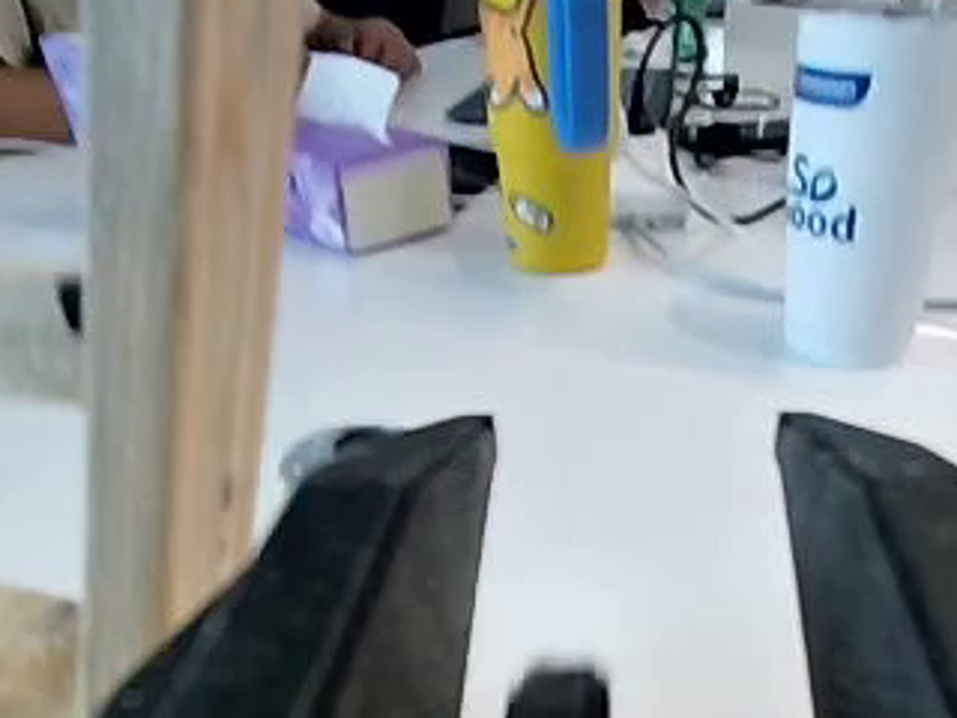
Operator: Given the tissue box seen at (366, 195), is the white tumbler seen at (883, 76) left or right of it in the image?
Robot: Right.
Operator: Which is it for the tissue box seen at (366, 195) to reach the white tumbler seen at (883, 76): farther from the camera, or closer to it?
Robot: Closer.
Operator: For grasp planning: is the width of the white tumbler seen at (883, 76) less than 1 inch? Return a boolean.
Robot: False
